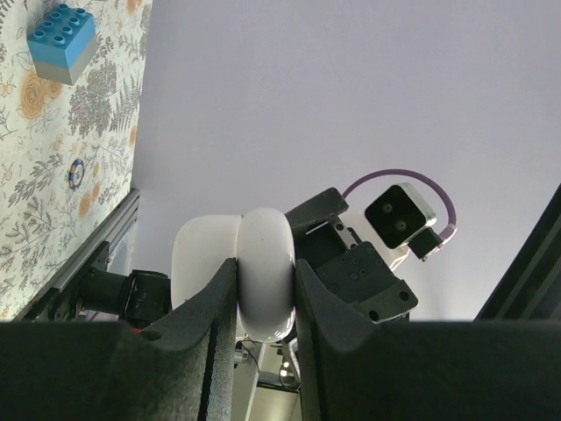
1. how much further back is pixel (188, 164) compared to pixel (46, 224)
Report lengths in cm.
40.4 centimeters more distance.
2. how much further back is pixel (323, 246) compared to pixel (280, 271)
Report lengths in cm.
15.6 centimeters more distance.
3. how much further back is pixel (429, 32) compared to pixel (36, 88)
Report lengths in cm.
39.0 centimeters more distance.
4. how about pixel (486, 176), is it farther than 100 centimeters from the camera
No
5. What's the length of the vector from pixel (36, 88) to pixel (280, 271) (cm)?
Just about 33.8 centimeters.
